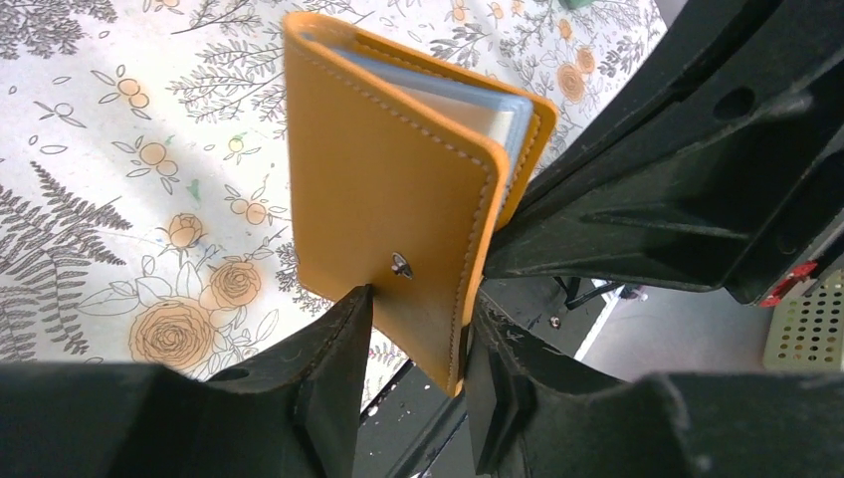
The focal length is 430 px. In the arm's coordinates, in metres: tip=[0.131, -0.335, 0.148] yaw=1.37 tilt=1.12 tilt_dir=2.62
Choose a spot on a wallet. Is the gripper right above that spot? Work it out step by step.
Wallet: at (417, 136)
Going straight down, the gripper lands at: (299, 302)
Gap right in the image ≈ -0.031 m (measured parallel to the ground, though from here the point appears right of the landing spot)
Gap up in the image ≈ 0.033 m
Image right, in the arm's axes = (cos(yaw), sin(yaw)) = (cos(1.37), sin(1.37)) = (0.199, 0.980)
Image up, in the arm's axes = (-sin(yaw), cos(yaw)) = (-0.980, 0.199)
Move = gap right × image right + gap up × image up = -0.031 × (0.199, 0.980) + 0.033 × (-0.980, 0.199) = (-0.039, -0.024) m
New position = tip + move = (0.131, -0.335) + (-0.039, -0.024) = (0.092, -0.359) m
Length of the move = √((-0.039)² + (-0.024)²) = 0.046 m
Lined up (within 0.02 m)? 0.046 ≥ 0.02, so no
